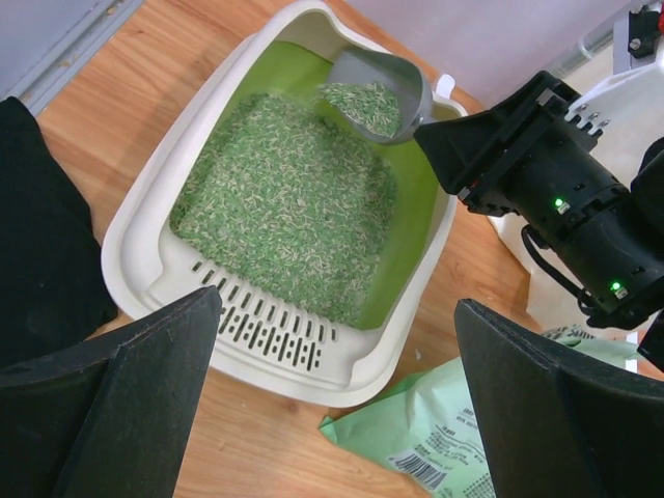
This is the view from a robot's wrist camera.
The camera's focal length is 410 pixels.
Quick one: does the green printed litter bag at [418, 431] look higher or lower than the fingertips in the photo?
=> lower
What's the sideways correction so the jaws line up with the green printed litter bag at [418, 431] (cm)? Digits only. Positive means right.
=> 7.4
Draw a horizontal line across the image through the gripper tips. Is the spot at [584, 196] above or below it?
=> above
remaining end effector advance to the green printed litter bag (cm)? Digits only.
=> 3.3
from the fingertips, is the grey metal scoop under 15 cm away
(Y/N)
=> N
